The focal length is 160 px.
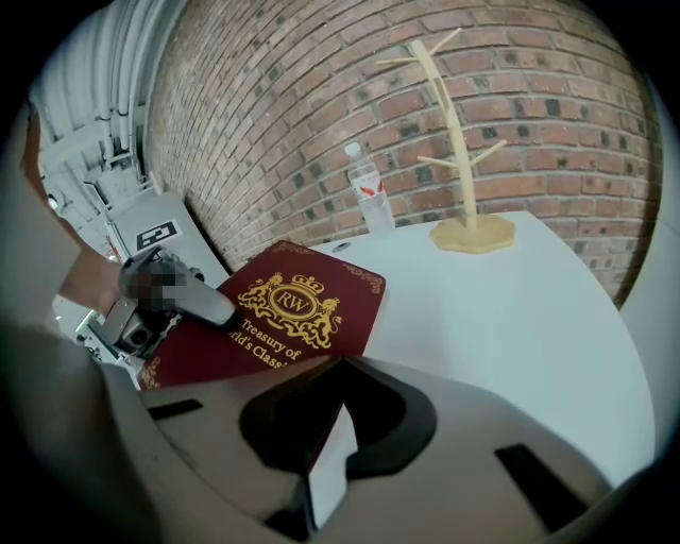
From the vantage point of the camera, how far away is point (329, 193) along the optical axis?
1.499 ft

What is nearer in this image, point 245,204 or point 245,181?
point 245,181

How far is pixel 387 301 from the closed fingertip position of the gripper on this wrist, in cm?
12.4

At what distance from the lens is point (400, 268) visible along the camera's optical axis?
0.258 metres

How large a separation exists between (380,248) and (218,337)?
325 millimetres

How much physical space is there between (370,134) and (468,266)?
0.366m

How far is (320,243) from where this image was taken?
1.975ft

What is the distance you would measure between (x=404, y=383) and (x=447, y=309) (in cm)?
12.5

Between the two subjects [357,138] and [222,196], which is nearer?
[357,138]

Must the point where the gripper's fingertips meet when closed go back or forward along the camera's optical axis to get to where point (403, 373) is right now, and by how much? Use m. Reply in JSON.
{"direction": "back", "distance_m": 0.028}

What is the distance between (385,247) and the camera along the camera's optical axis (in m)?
0.345

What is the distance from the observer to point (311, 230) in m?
0.576

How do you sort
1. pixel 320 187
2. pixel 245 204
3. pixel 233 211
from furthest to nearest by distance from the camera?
pixel 233 211 > pixel 245 204 > pixel 320 187

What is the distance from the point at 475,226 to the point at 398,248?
0.492ft

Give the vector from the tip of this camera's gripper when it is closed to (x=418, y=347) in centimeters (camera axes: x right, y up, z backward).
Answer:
(7.9, -1.5, -3.2)

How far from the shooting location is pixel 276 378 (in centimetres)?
7.1

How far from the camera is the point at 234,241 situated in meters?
0.891

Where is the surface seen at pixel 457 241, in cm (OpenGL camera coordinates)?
(19.0, 5.9, -23.1)

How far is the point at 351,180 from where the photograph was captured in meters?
0.325

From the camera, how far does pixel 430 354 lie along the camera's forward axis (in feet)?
0.421

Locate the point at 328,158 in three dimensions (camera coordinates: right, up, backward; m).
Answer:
(-0.039, 0.331, -0.388)

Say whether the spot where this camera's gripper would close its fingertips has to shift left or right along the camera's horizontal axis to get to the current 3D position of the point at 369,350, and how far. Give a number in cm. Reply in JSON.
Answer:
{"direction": "right", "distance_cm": 3.5}

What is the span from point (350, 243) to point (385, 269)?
203mm

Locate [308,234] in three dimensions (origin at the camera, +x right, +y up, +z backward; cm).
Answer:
(-13.1, 16.5, -59.7)

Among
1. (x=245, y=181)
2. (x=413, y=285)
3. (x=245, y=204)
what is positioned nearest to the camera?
(x=413, y=285)

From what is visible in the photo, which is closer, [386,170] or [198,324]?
[198,324]

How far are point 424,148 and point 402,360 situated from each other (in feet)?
1.375
